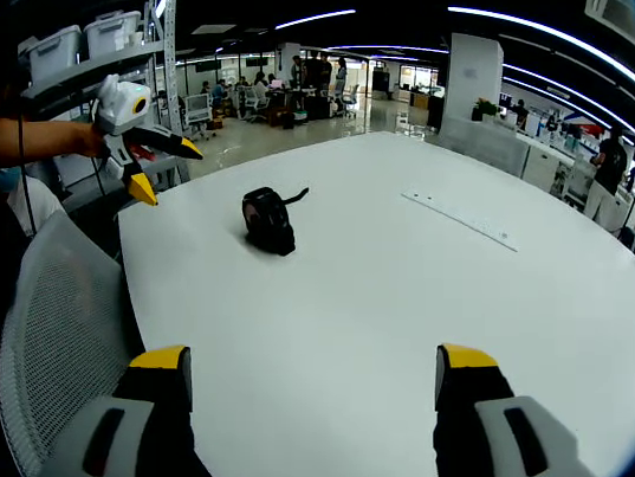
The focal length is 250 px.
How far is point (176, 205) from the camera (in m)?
0.52
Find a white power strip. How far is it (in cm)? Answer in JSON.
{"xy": [451, 211], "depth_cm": 49.9}
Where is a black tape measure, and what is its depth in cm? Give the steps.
Pixel: (265, 213)
Endpoints: (273, 252), (275, 192)
Size in the image = sqrt((275 - 273)**2 + (252 - 192)**2) = 60 px
Physical size ~ 9.2 cm
Distance = focal length * physical size / size in the image = 250 * 9.2 / 60 = 38.3 cm
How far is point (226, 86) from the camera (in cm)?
505.2
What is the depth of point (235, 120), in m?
5.20
